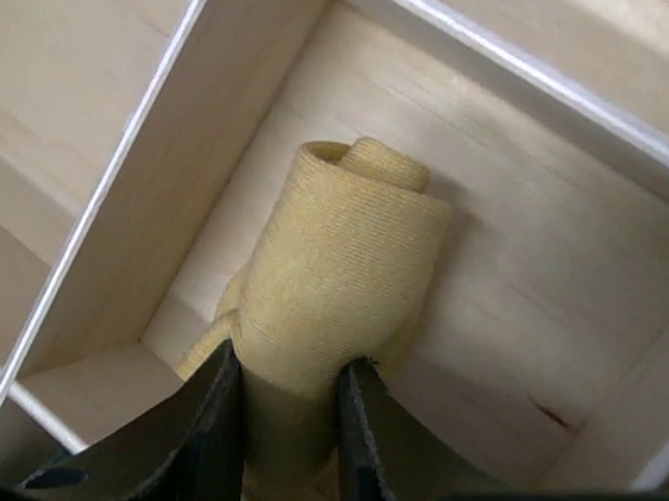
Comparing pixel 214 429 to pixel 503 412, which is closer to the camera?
pixel 214 429

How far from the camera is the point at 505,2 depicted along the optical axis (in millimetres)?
147

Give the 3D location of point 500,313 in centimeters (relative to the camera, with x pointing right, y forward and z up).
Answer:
(3.7, 15.0, -1.4)

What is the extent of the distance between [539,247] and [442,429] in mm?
48

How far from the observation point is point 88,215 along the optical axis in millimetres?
132

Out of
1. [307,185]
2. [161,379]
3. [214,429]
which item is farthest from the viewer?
[161,379]

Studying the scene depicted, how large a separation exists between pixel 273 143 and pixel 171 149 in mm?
33

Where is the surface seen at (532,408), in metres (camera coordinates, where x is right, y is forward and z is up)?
(0.045, 0.149, -0.036)

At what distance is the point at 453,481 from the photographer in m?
0.076

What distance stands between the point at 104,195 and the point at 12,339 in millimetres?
50

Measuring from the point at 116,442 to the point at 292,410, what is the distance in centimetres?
4.6

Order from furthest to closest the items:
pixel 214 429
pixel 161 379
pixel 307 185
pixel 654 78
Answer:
pixel 161 379 → pixel 654 78 → pixel 307 185 → pixel 214 429

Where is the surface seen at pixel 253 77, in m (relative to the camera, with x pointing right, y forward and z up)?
(-0.018, 0.151, 0.039)

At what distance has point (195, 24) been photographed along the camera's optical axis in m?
0.122

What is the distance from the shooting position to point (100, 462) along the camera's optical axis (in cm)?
7.8

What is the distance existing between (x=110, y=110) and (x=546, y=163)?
0.115 m

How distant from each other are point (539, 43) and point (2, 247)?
151 millimetres

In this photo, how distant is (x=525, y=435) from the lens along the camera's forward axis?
150 millimetres

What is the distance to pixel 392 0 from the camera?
0.367 feet

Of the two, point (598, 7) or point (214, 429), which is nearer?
point (214, 429)

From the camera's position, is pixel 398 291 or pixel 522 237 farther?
pixel 522 237

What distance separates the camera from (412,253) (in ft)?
0.400

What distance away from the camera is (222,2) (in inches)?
4.90
